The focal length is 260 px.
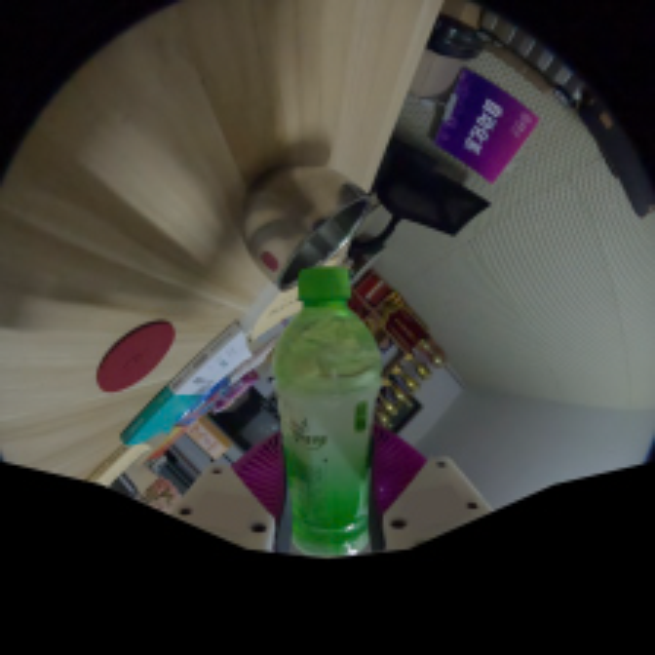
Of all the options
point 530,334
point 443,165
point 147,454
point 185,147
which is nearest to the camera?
point 185,147

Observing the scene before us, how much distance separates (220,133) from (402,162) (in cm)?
126.9

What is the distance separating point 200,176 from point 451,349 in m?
3.326

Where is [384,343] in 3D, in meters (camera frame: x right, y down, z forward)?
(0.718, 0.227, 3.260)

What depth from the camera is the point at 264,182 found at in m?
0.135

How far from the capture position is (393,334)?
3204 millimetres

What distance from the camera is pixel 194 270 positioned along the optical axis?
17.5 centimetres

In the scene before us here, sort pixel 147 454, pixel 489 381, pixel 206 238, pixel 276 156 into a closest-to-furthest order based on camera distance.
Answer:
pixel 276 156 < pixel 206 238 < pixel 147 454 < pixel 489 381

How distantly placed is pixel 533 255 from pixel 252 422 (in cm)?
366.3

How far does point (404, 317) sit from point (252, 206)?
3.239 metres

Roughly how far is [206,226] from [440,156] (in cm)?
159.8

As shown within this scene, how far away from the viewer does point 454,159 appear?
3.651 feet

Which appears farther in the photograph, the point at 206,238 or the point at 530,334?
the point at 530,334

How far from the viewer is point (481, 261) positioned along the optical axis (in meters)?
1.588

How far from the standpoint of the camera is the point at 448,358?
3.233m

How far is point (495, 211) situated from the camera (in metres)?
1.171

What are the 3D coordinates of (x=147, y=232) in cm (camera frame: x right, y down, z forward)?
(-9.9, -5.1, 10.5)

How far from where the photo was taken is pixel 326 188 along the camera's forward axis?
12.5 cm

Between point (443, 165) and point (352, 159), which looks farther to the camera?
point (443, 165)

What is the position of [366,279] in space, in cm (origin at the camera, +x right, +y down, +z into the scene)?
(48.7, -60.3, 323.3)

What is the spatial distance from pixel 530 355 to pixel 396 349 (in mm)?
1807

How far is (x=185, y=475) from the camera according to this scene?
2.884 m
